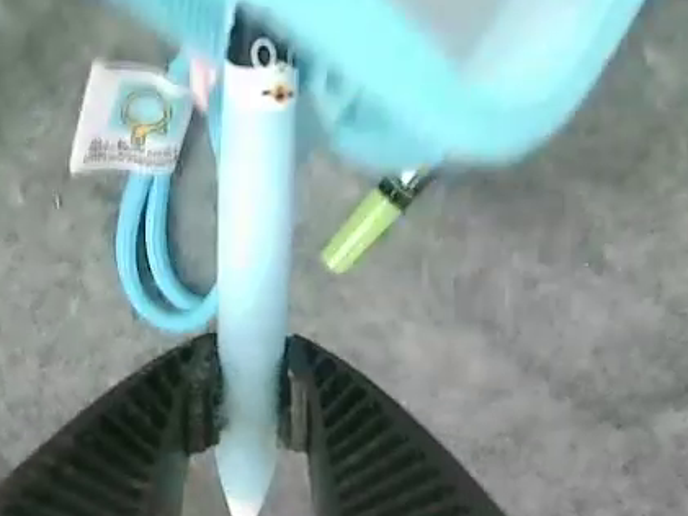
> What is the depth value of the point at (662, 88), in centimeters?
I'd estimate 19.6 centimeters.
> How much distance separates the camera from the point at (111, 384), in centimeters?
It's roughly 22.8 centimeters from the lens.
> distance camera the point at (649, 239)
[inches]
I'd say 8.4 inches.
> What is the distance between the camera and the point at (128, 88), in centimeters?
18.4 centimeters or so.
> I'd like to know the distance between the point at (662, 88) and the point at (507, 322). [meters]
Best guess: 0.077 meters.
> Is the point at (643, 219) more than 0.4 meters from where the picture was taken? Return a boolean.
false
